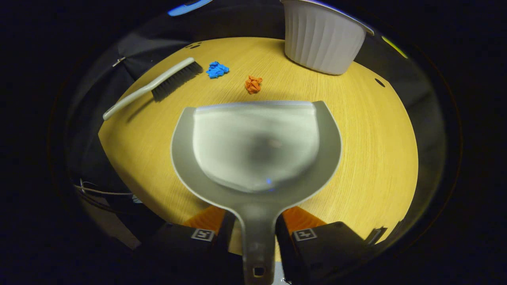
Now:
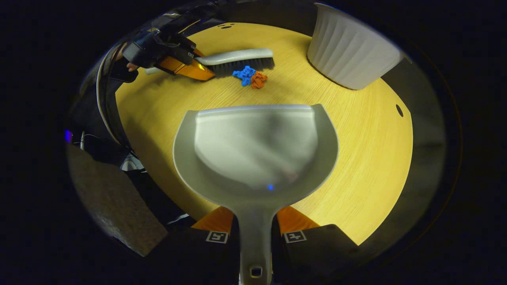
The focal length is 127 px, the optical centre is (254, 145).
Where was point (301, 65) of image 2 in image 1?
[285, 64]
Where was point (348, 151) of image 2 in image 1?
[362, 130]
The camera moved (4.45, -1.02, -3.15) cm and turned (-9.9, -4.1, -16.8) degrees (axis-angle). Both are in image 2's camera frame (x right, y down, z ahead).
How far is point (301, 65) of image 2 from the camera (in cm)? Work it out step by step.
Same point in image 1: (285, 64)
Lens distortion: too large to triangulate
Estimated depth ≈ 22.3 cm
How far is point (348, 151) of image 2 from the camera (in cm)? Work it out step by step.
Same point in image 1: (362, 130)
Lens distortion: too large to triangulate
Estimated depth ≈ 17.8 cm
